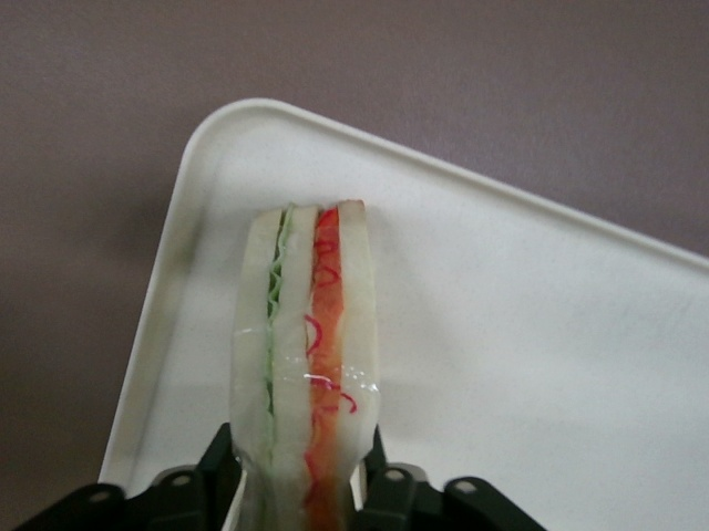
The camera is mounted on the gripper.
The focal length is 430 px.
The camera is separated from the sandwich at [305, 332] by 13.2 centimeters.
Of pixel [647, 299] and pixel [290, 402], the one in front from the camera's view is pixel [290, 402].
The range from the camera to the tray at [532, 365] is 20.1 centimeters.
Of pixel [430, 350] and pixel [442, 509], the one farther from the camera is pixel [430, 350].
